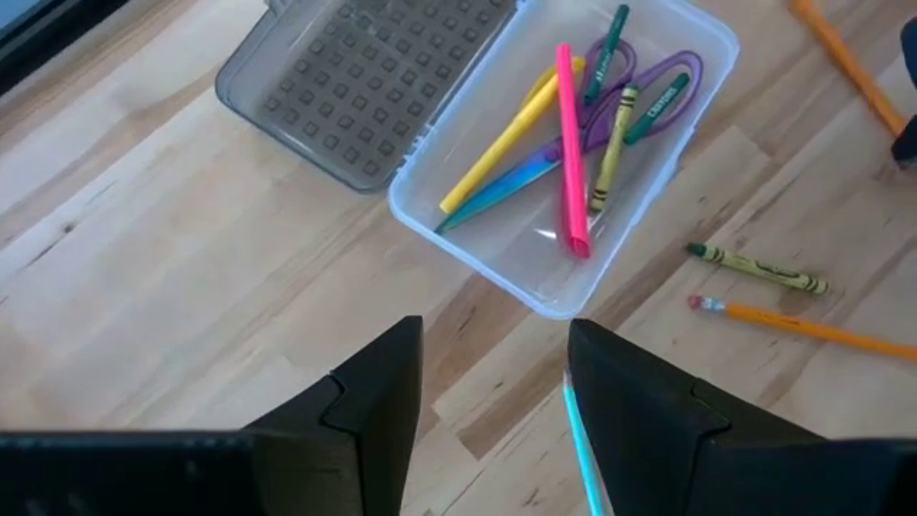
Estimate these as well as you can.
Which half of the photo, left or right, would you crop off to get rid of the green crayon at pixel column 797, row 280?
right
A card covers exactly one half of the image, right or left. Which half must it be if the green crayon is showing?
left
